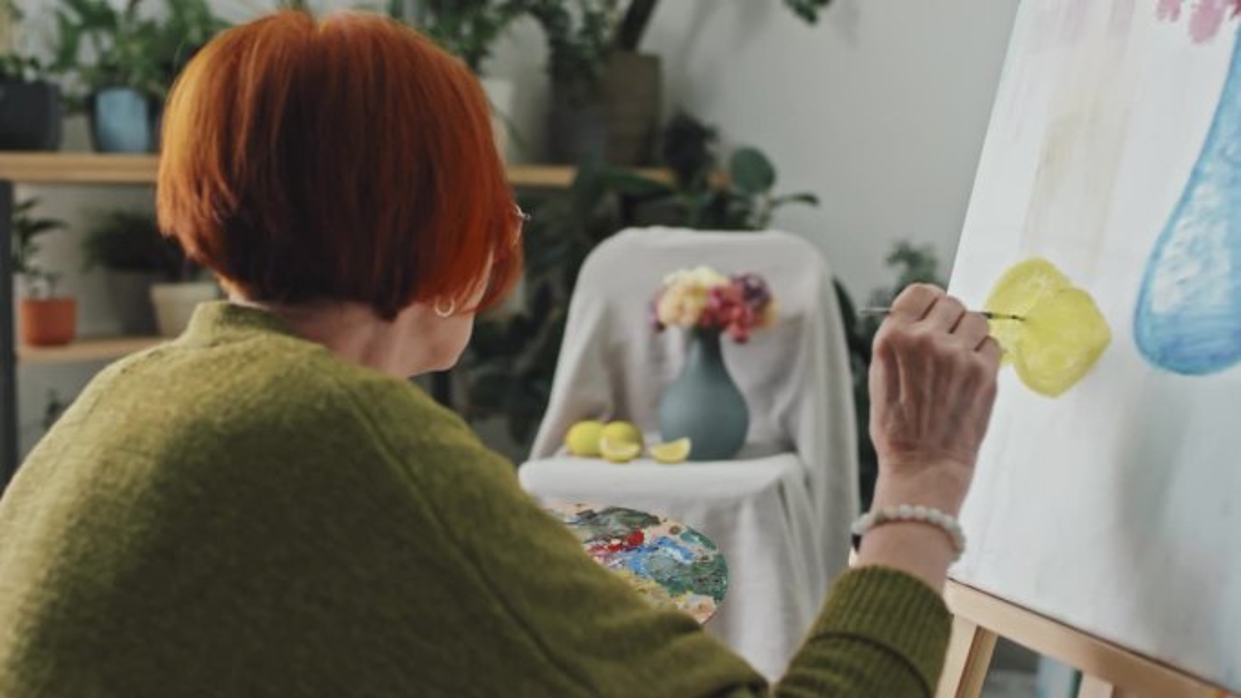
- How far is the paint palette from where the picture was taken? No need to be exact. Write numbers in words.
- Six feet
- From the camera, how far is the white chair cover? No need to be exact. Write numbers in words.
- Nine feet
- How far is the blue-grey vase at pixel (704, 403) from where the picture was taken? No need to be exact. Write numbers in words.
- Nine feet
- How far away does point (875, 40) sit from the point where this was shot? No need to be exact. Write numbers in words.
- Ten feet
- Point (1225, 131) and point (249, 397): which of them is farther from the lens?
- Point (1225, 131)
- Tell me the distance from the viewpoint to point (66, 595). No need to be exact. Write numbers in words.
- Four feet
